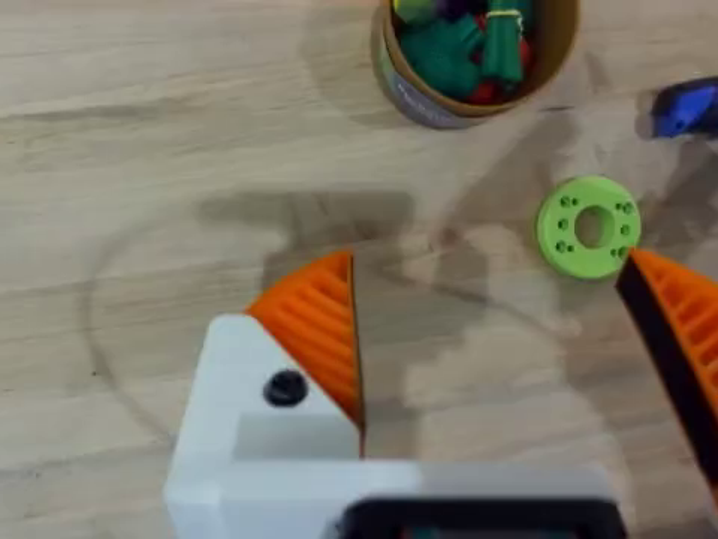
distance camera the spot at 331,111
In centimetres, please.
42.6 centimeters.
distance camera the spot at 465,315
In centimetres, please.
44.2 centimeters.
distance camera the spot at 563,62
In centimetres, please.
37.2 centimeters.
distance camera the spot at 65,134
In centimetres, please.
39.7 centimeters.
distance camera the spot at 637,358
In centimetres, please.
46.3 centimeters.
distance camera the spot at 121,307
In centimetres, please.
40.4 centimeters.
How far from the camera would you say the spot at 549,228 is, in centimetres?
43.8 centimeters.
